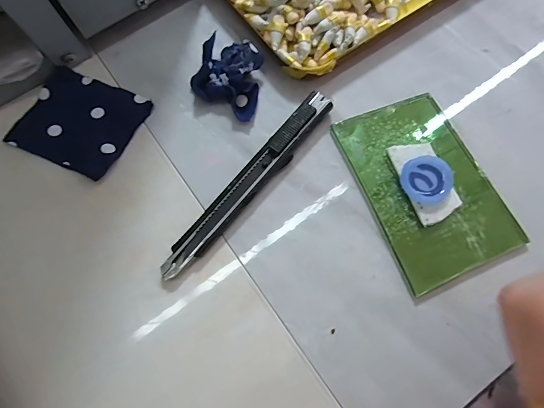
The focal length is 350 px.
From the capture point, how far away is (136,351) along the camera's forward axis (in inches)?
6.90

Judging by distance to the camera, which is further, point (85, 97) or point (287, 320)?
point (85, 97)

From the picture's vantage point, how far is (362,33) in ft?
0.69

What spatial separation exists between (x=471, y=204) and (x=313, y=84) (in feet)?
0.38

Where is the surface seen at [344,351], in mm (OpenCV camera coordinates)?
(37, 75, 177)

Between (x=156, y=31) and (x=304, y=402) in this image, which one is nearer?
(x=304, y=402)

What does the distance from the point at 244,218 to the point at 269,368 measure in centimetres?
7.9

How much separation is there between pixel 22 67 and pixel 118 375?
18.0 centimetres

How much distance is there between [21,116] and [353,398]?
24.8 cm

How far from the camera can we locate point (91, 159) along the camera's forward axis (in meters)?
0.20

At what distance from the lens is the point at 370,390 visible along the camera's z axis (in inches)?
6.79

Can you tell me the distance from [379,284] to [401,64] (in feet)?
0.46

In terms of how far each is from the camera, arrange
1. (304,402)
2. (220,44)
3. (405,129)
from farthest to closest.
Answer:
(220,44)
(405,129)
(304,402)

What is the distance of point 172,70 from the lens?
0.22 metres

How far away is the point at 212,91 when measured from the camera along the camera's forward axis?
210 mm

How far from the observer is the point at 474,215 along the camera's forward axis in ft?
0.62

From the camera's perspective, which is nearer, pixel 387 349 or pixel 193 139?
pixel 387 349

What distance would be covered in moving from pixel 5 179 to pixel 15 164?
1.1 centimetres

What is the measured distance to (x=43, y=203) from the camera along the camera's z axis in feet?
0.64

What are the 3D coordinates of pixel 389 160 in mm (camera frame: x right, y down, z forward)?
(67, -25, 199)

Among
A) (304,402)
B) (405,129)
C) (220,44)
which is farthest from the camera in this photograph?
(220,44)

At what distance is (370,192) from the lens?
195 millimetres

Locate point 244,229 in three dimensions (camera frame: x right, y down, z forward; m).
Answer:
(-0.016, 0.014, 0.196)
